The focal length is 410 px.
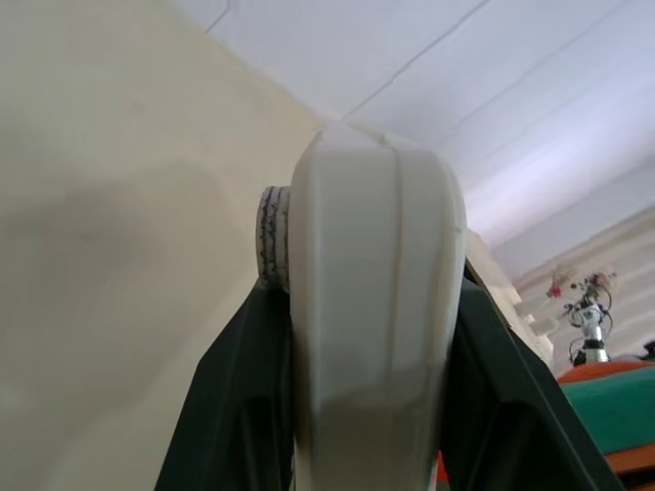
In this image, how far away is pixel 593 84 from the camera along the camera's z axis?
0.887 meters

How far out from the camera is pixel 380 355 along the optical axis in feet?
0.207

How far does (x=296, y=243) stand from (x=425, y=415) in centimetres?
3.5

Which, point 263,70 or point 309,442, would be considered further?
point 263,70

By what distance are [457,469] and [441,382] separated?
0.54 inches

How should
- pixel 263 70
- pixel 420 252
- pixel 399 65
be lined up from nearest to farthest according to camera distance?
pixel 420 252
pixel 263 70
pixel 399 65

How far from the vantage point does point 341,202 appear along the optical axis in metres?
0.063

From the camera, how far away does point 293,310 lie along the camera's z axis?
66mm

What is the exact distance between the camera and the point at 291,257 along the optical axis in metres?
0.067

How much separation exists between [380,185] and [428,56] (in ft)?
2.373

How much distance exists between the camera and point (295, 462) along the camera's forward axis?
0.072 metres

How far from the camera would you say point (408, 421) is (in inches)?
2.61

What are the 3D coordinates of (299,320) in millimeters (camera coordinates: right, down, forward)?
(-5, 12, 65)

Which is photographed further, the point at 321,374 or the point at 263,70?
the point at 263,70

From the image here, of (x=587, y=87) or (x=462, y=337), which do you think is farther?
(x=587, y=87)

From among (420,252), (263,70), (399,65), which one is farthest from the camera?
(399,65)

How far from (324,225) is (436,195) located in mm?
18

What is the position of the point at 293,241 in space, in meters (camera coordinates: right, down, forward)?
(-0.006, -0.001, 0.066)

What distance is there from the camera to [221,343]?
0.063m

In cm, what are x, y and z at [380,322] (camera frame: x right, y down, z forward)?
(0.8, 1.2, 6.2)

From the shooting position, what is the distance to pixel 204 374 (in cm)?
6.0

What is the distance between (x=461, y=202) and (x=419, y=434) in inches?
1.55
